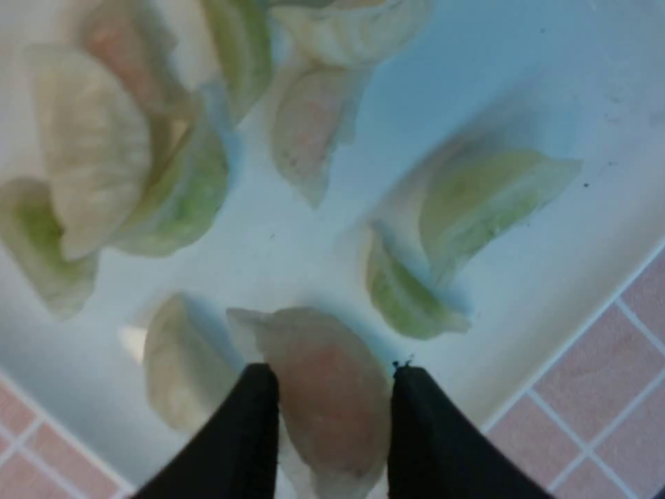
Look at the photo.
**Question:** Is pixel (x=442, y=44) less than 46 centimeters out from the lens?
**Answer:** Yep

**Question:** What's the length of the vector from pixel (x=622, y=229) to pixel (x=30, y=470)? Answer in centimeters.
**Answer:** Just about 23.0 centimeters.

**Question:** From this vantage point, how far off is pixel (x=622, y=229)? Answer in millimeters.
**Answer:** 231 millimeters or so.

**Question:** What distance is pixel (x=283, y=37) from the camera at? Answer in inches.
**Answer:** I'd estimate 8.0 inches.

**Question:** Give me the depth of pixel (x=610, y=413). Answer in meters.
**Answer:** 0.249 meters from the camera.

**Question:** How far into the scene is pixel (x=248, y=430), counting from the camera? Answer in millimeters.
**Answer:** Estimated at 90 millimeters.

